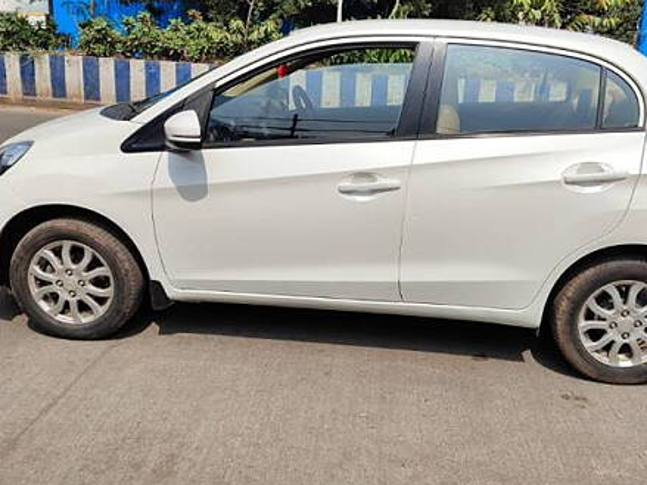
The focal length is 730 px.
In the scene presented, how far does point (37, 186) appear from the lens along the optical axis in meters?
3.80

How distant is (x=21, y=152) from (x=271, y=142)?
53.1 inches

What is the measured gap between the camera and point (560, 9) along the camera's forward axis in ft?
43.8

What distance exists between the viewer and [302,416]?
3307 mm

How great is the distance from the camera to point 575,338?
3.58 m

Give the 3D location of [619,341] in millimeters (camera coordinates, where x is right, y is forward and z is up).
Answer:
(1451, 3542, -484)

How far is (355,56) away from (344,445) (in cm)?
192

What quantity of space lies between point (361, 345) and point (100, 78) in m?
9.24

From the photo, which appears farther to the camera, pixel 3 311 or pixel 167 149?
pixel 3 311

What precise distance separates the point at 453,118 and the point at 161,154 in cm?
145

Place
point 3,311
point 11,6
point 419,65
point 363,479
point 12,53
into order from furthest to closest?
1. point 11,6
2. point 12,53
3. point 3,311
4. point 419,65
5. point 363,479

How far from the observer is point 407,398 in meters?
3.47

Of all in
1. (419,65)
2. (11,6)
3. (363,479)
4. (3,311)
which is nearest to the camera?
(363,479)

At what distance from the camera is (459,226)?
3.47 meters

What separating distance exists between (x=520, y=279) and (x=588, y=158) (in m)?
0.66

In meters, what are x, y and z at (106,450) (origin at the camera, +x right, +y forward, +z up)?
(-0.87, 3.05, -0.83)

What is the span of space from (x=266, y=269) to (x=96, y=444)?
1.14 metres

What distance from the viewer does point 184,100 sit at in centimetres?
369

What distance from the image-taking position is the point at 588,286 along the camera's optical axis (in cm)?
350

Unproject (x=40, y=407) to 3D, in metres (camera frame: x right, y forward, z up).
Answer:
(-1.25, 3.36, -0.73)

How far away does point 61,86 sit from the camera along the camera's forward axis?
39.6 feet

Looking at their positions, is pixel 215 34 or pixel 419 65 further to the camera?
pixel 215 34

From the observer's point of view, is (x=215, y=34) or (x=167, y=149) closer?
(x=167, y=149)
